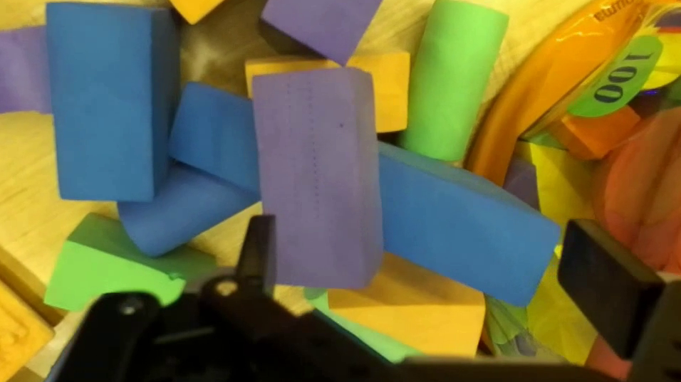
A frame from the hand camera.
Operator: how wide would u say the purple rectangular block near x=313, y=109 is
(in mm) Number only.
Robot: 44
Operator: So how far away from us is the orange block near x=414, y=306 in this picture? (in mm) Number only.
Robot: 247
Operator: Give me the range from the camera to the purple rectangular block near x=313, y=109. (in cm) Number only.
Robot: 17.8
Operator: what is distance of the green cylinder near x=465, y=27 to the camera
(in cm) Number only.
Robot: 24.1
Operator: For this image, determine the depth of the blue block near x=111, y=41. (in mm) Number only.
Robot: 195
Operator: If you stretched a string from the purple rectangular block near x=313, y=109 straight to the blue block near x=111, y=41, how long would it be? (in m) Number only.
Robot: 0.083
